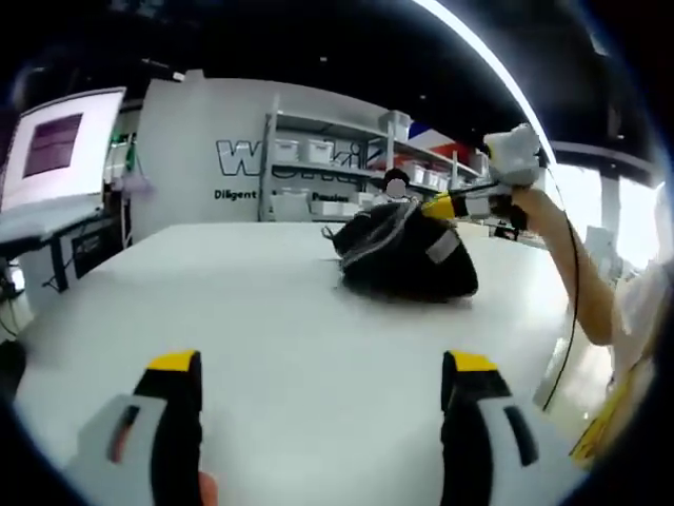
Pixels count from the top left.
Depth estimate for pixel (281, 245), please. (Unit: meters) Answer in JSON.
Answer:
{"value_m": 0.653}
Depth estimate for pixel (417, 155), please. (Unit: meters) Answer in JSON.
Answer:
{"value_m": 3.530}
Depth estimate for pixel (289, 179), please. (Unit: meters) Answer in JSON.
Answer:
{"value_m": 2.864}
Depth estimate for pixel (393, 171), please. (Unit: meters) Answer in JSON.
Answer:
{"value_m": 2.098}
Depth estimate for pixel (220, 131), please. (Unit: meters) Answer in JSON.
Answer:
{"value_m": 2.231}
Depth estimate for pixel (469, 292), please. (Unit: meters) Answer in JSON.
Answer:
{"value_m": 0.313}
